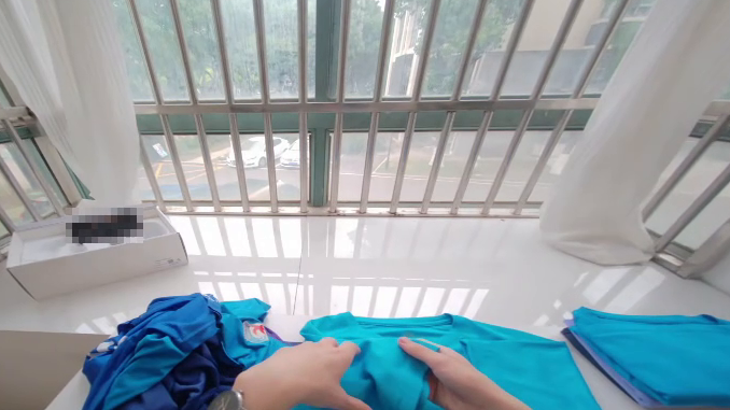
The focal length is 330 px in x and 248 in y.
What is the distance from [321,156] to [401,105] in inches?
11.02

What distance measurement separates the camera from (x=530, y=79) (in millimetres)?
1032

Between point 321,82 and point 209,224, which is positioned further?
point 209,224

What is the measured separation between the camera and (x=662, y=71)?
0.91m

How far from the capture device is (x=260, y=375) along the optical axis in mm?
235

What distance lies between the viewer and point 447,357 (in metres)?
0.35

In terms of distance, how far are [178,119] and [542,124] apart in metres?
1.01

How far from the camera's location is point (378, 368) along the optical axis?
1.109 ft

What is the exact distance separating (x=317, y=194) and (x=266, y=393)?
965 mm

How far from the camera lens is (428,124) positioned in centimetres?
106.6

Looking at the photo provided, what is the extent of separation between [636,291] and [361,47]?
1087mm

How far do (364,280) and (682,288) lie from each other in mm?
878

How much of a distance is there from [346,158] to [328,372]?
0.93 m

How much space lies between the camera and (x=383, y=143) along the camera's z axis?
1107 mm

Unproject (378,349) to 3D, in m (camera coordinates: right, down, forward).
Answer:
(0.019, 0.226, 0.373)

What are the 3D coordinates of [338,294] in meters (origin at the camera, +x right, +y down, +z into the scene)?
(-0.111, 0.514, 1.409)

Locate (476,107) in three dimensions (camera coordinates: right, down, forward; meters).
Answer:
(0.276, -0.322, 1.054)

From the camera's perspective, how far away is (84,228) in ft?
2.61

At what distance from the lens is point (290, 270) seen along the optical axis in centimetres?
133.0
